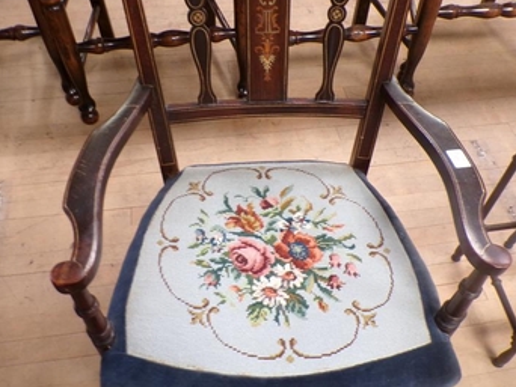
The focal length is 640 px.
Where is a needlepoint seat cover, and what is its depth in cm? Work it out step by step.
Pixel: (273, 300)
Opposite edges: (113, 303), (436, 300)
Span in pixels = √((436 − 113)² + (303 − 300)²) = 323 px
True span ≈ 47.8 cm
Distance from the camera = focal length × true span ÷ span in pixels = 640 × 47.8 ÷ 323 = 94.7 cm
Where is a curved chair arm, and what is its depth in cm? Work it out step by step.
Pixel: (94, 190)
Opposite edges: (62, 291), (136, 82)
Span in pixels = √((136 − 62)² + (291 − 82)²) = 222 px
True span ≈ 29.3 cm
Distance from the camera = focal length × true span ÷ span in pixels = 640 × 29.3 ÷ 222 = 84.5 cm
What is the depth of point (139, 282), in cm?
96.1
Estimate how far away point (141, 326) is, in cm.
91.8
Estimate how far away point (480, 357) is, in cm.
134.8
